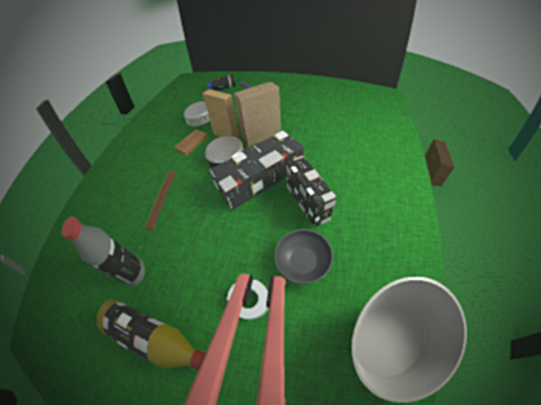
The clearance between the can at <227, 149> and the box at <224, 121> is 11mm.
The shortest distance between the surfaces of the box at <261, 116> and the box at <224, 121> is 9mm.
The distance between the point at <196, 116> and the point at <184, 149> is 106mm.
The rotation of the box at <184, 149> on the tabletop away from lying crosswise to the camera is 56°.
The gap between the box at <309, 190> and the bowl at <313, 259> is 19mm.
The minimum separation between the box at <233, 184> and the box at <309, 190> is 20mm.
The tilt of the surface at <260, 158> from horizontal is 0°.
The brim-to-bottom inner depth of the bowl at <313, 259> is 24mm.
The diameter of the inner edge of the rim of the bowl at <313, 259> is 85mm.
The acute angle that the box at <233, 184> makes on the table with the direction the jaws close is 41°.
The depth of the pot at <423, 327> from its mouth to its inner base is 81mm.
